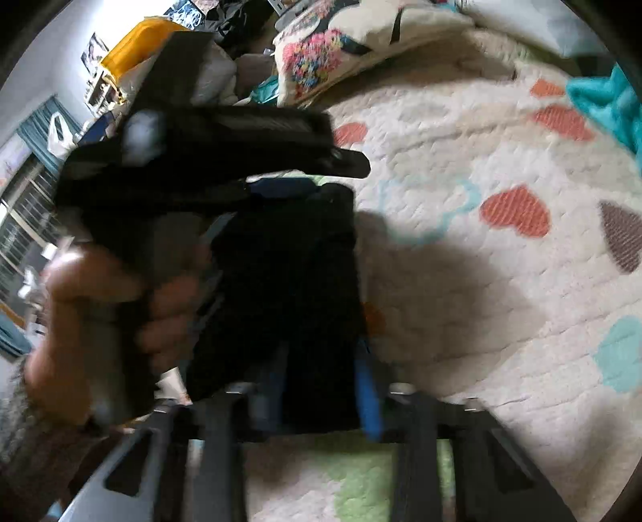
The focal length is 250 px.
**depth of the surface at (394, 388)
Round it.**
~0.08m

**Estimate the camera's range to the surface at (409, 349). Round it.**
~0.14m

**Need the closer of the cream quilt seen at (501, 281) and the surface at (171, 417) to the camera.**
the surface at (171, 417)

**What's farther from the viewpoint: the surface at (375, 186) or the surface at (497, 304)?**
the surface at (375, 186)

